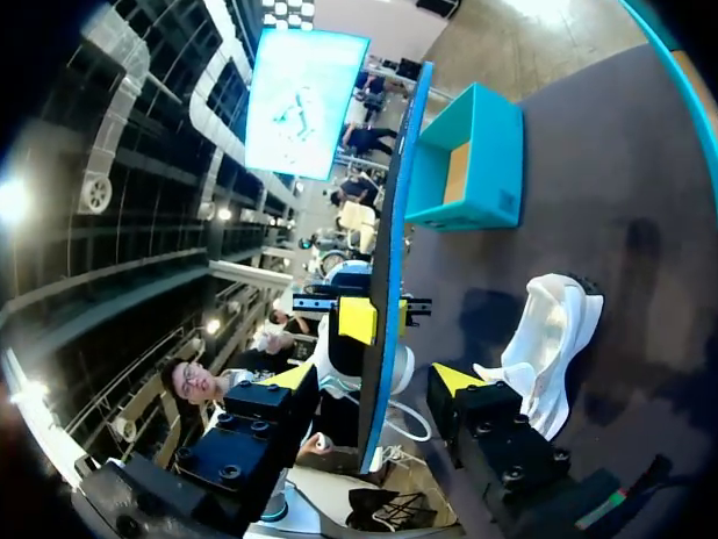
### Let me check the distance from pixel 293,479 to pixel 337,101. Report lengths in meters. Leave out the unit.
3.65

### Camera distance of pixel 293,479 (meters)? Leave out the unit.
2.04

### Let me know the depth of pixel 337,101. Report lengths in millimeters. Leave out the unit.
1218

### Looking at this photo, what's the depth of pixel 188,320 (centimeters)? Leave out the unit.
483

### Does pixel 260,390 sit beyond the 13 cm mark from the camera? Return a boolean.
False

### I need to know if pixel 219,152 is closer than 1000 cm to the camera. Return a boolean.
True

